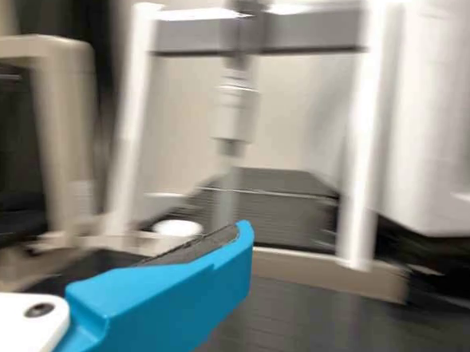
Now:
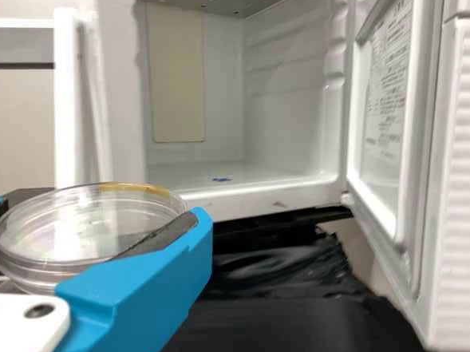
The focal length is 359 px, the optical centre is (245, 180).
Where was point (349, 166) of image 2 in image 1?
out of view
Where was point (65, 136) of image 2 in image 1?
[364, 121]
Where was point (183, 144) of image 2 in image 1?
hidden
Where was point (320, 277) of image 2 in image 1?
out of view
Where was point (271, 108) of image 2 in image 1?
out of view
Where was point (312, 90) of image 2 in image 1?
out of view
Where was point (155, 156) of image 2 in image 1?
hidden
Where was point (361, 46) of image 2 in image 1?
out of view
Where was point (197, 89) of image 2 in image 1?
hidden
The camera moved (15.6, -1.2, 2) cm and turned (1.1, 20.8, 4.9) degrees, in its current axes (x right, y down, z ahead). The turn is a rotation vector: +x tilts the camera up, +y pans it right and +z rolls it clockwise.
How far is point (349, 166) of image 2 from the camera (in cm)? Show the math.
In image 1: out of view, so can't triangulate
Depth by eye ≈ 47.8 cm
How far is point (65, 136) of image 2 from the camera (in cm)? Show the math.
In image 1: (364, 121)
Lens distortion: small
With the camera's turn undone = (364, 121) rotated by (-1.1, -20.8, -4.9) degrees = (225, 127)
Parallax in x = 225 - 65 = 160 px
Pixels from centre = 225 - 245 = -20 px
Depth = (focal length * move right - pixels from centre * move ahead) / parallax = (359 * 15.6 - (-20) * 2) / 160 = (5600.4 - (-40)) / 160 = 5640.4 / 160 = 35.3 cm
